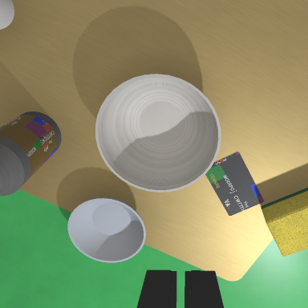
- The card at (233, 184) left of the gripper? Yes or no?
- no
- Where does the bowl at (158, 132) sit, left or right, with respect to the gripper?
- Left, as far as I can tell.
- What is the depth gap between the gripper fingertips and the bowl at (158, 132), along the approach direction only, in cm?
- 30.5 centimetres or so.
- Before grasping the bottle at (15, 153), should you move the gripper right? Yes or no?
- no
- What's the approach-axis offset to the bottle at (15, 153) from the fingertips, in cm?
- The bottle at (15, 153): 21.1 centimetres.
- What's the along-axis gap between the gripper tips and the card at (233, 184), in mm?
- Estimated 307 millimetres.
